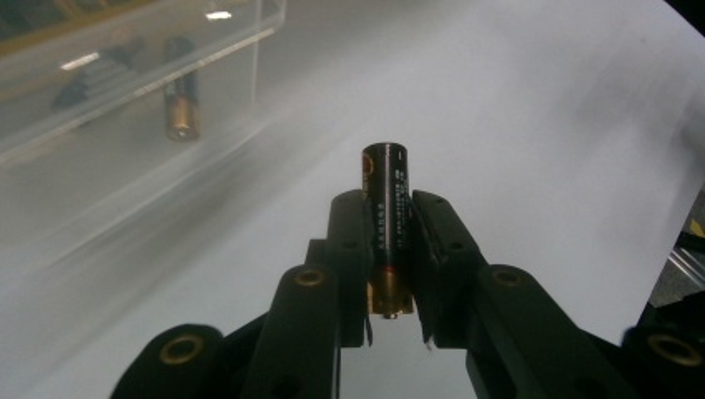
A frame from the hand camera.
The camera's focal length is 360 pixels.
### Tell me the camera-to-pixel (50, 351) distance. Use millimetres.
144

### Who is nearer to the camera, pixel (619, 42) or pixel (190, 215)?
pixel (190, 215)

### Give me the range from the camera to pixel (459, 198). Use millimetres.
222

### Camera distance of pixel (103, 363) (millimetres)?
147

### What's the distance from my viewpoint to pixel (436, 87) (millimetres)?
250

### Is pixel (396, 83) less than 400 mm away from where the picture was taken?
Yes.

